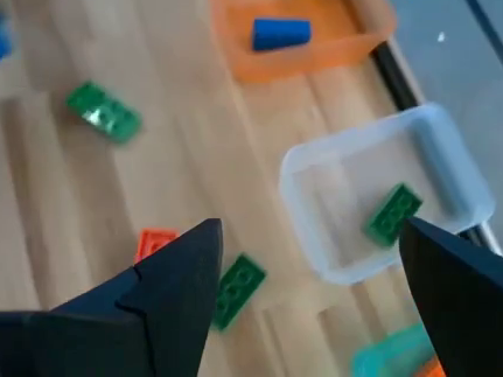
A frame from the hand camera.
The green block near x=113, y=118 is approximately 3.2 cm in width.
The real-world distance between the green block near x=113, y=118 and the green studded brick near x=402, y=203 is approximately 30.0 cm.
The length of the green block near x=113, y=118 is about 6.8 cm.
